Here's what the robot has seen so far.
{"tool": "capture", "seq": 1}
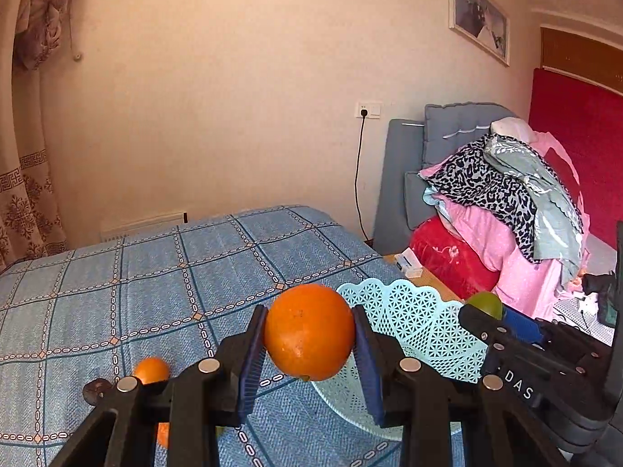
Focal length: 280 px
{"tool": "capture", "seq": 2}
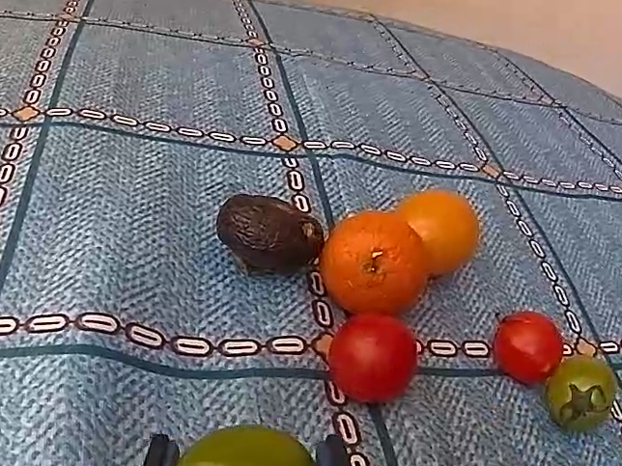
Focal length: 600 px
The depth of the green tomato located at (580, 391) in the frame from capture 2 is 183 mm.
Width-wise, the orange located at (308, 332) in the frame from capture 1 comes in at 36 mm.
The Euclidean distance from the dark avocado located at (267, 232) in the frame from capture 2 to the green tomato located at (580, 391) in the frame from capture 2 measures 124 mm.
